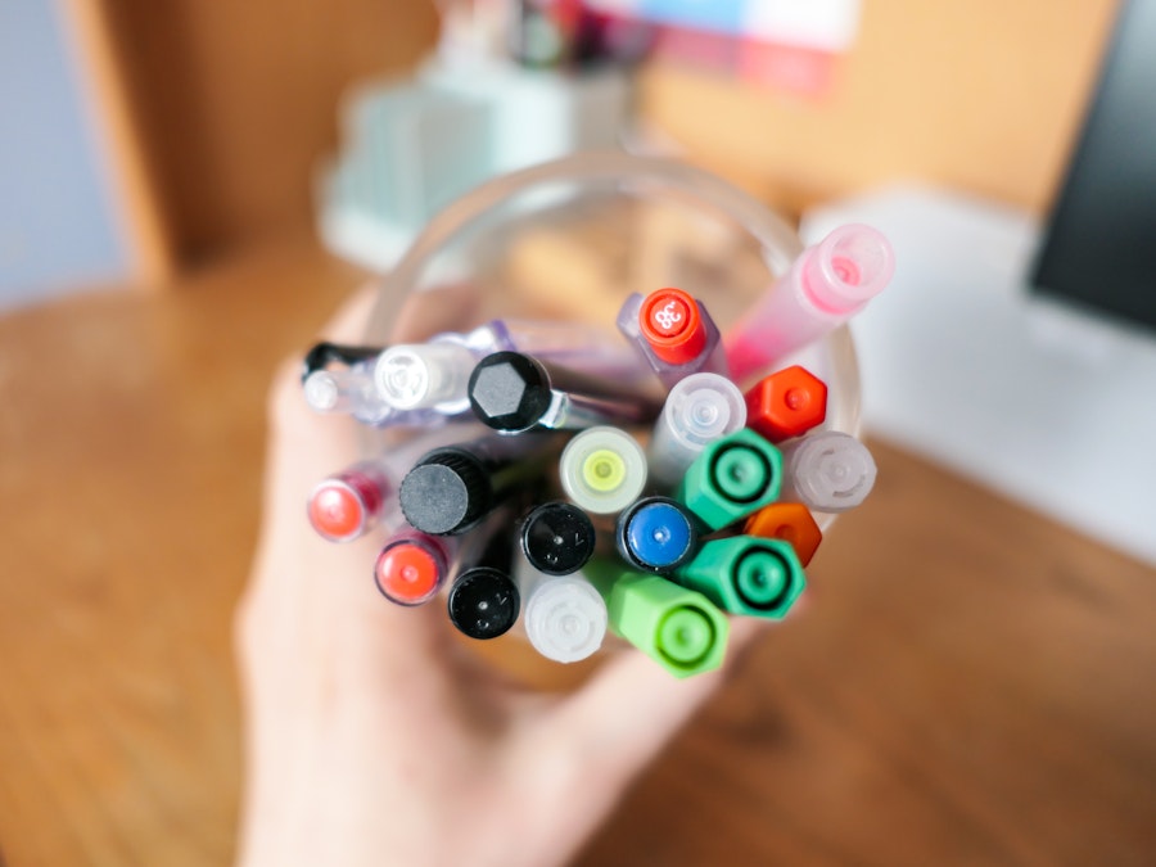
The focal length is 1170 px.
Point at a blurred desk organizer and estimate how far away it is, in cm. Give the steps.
Position in the image: (454, 144)
Opposite edges: (317, 203), (626, 72)
Span in the image = √((626 − 317)² + (203 − 72)²) = 336 px
True span ≈ 14.0 cm
Distance = focal length × true span ÷ span in the image = 1170 × 14.0 ÷ 336 = 48.8 cm
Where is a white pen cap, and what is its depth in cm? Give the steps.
Position in the image: (694, 423)
Opposite edges: (651, 475), (728, 379)
Span in the image = √((728 − 651)² + (475 − 379)²) = 123 px
True span ≈ 1.9 cm
Distance = focal length × true span ÷ span in the image = 1170 × 1.9 ÷ 123 = 18.1 cm
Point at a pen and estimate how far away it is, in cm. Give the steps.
Position in the image: (549, 396)
Opposite edges: (469, 387), (656, 410)
Span in the image = √((656 − 469)² + (410 − 387)²) = 188 px
True span ≈ 2.8 cm
Distance = focal length × true span ÷ span in the image = 1170 × 2.8 ÷ 188 = 17.4 cm
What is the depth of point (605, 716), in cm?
22.1
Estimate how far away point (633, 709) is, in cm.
22.0
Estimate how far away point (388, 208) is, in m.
0.492
